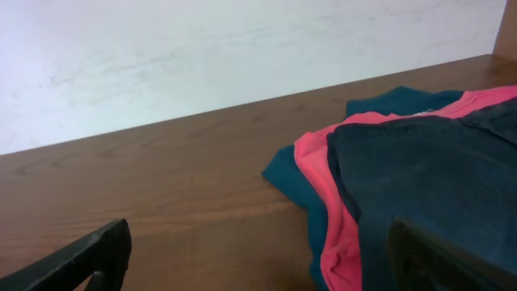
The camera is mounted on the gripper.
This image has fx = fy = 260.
- need to line the fingers up with the navy garment @ <428, 166>, which way, left or right? Tell me briefly.
- Right, no doubt.
- If the end effector travels 30 centimeters straight along where it's pointed, does it stop short of the navy garment @ <428, 166>? Yes or no?
- No.
